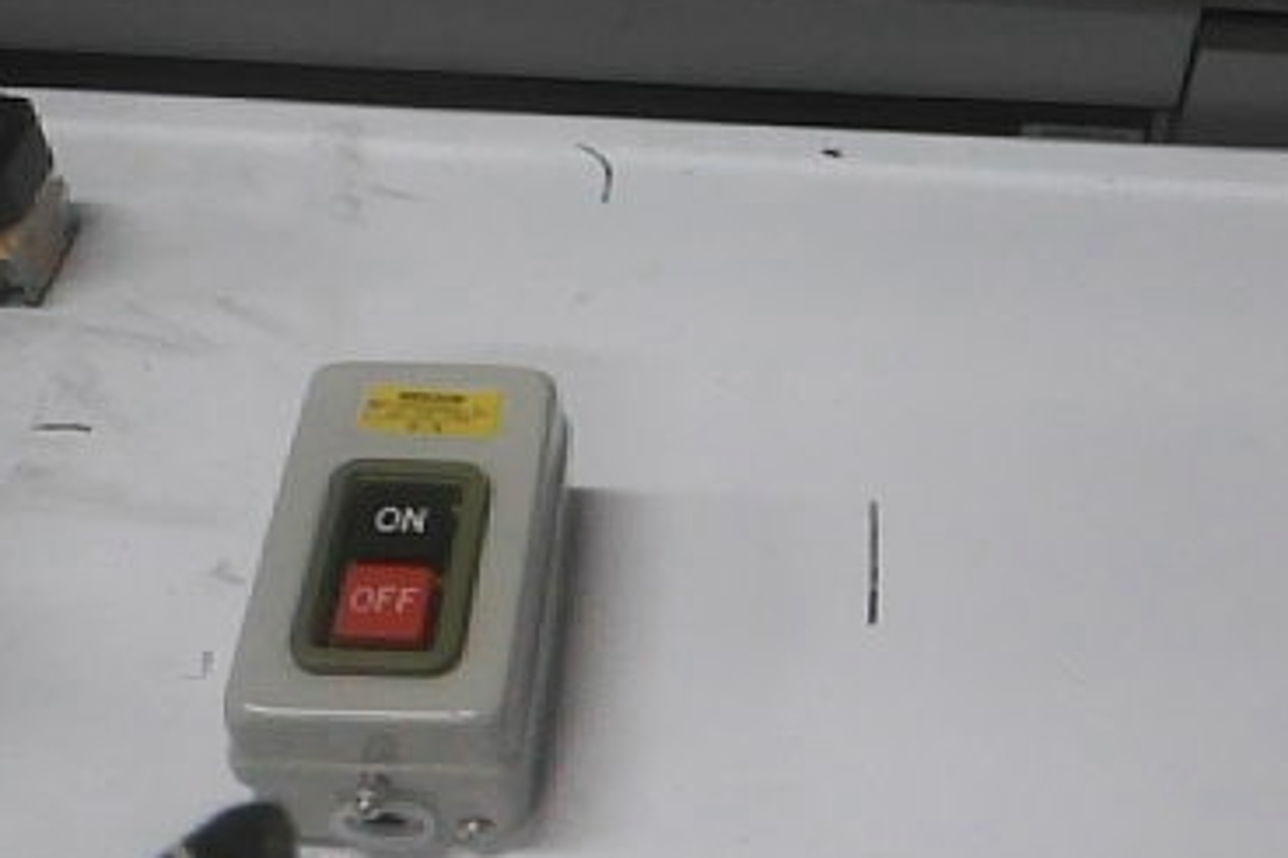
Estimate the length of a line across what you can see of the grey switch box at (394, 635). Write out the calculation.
Actual span ≈ 10.5 cm
Edges: (377, 849), (417, 367)
Span in the image = √((417 - 377)² + (849 - 367)²) = 484 px
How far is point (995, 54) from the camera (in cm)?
52.0
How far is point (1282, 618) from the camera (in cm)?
42.2
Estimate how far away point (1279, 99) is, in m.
0.53
